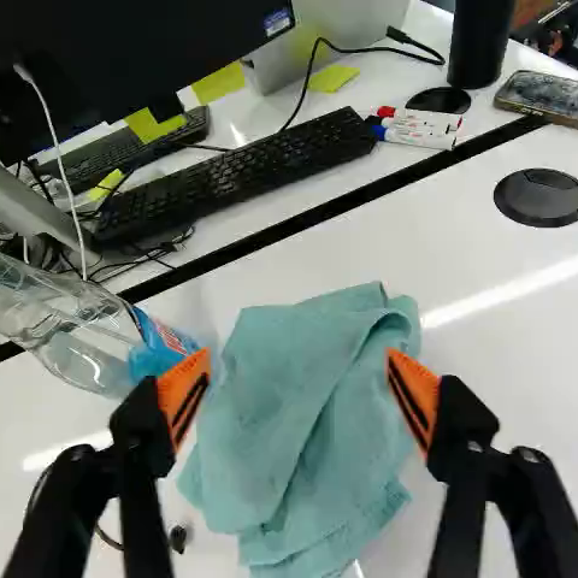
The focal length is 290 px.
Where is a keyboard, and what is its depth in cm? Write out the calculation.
Location: (240, 167)
Edges: (91, 233), (367, 127)
Size in the image = sqrt((367 - 91)^2 + (233 - 127)^2) = 296 px
True size: about 43.9 cm
Distance = focal length * true size / size in the image = 290 * 43.9 / 296 = 43.0 cm
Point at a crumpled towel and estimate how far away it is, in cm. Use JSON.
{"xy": [307, 422], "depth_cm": 21.3}
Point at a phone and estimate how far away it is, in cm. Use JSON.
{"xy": [572, 104], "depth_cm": 34.8}
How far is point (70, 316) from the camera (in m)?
0.186
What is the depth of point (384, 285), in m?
0.312
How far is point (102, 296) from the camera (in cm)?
21.6
